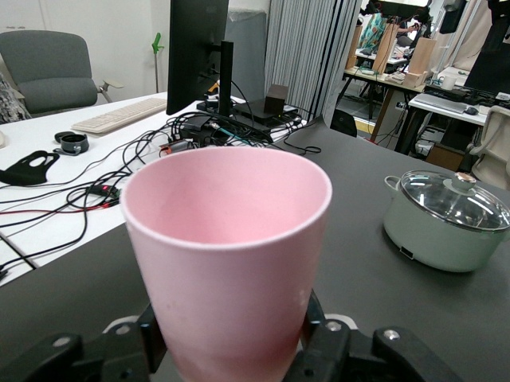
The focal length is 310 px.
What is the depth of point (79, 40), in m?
1.832
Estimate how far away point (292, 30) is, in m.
2.344
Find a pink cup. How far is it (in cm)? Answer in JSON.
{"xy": [225, 222], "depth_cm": 14.7}
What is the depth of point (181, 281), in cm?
8.4
